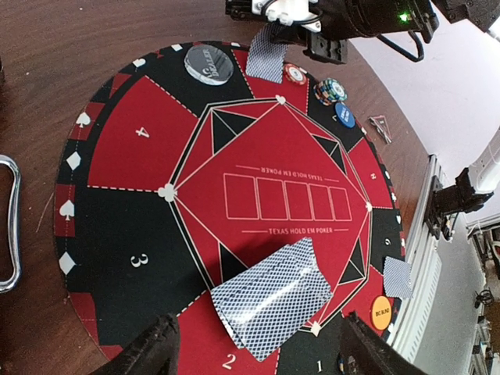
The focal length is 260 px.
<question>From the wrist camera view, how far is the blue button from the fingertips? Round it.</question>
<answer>about 16 in</answer>
